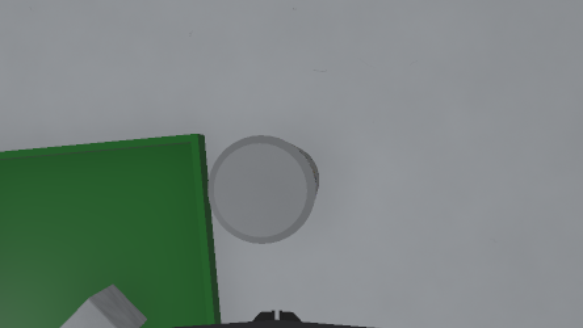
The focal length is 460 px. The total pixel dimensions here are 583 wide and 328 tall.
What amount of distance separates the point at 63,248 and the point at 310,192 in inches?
9.77

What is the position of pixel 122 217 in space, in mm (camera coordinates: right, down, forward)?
(-135, 42, 357)

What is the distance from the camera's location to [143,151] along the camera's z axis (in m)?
0.355

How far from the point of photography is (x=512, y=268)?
33.8 centimetres

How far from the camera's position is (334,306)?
1.141 ft

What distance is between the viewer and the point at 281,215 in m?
0.216

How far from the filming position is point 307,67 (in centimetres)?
34.9

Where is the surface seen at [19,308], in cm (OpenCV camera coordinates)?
(-22.6, 12.0, 36.4)

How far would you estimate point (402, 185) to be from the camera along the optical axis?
34.4 centimetres

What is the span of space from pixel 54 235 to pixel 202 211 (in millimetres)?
131

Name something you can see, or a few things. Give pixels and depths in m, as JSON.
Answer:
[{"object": "tray", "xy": [82, 242], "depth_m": 0.359}, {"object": "can", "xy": [263, 189], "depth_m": 0.216}, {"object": "cube", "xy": [101, 320], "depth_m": 0.317}]

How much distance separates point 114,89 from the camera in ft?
1.181

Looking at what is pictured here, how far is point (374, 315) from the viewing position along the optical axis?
1.134 ft
